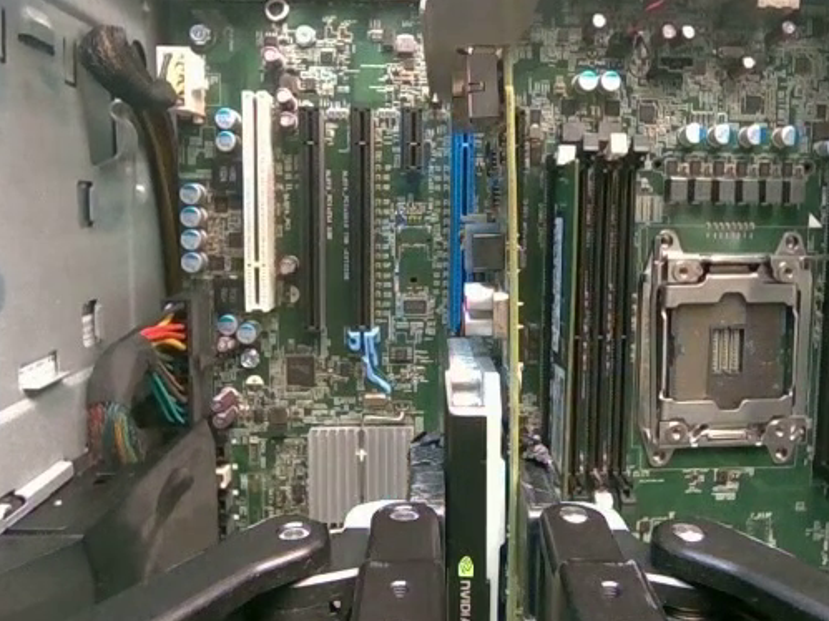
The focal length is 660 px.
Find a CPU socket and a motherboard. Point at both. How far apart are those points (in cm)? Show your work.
CPU socket: at (725, 317), depth ≈ 28.0 cm
Motherboard: at (715, 143), depth ≈ 27.3 cm
Gap across the image ≈ 7.4 cm
Depth gap = 28.0 − 27.3 = 0.7 cm
Total distance = √(gap across the image² + depth gap²) = √(7.4² + 0.7²) = 7.4 cm
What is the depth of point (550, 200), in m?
0.270
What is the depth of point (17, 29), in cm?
17.0
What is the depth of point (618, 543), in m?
0.105
